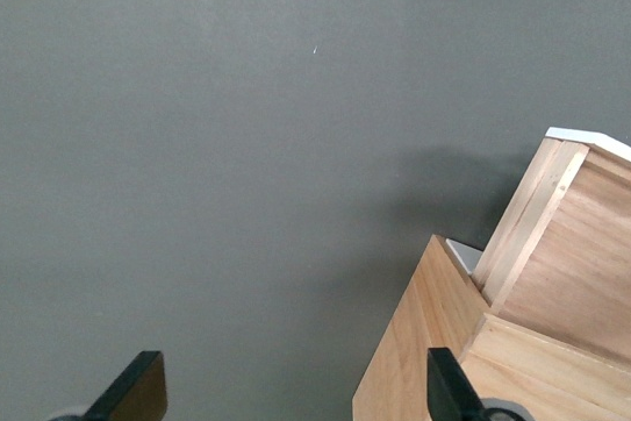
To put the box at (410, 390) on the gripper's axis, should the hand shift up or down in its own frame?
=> Down.
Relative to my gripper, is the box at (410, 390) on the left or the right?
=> Right.
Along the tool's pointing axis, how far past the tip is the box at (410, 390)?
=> 255 mm.
